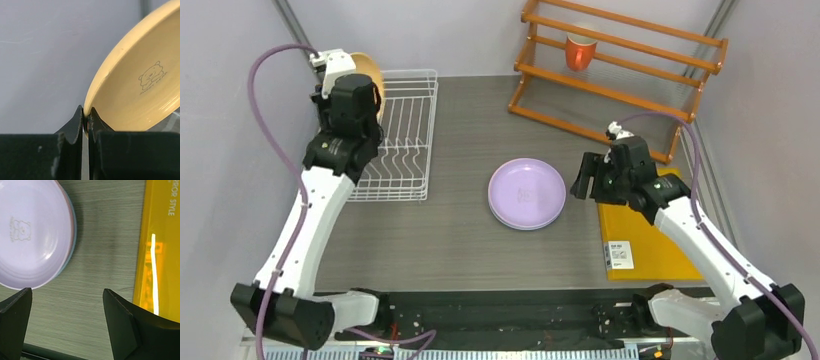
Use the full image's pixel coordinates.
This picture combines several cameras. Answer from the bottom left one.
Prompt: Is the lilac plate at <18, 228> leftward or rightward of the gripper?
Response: Left

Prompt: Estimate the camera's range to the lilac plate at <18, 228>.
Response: 11.2 in

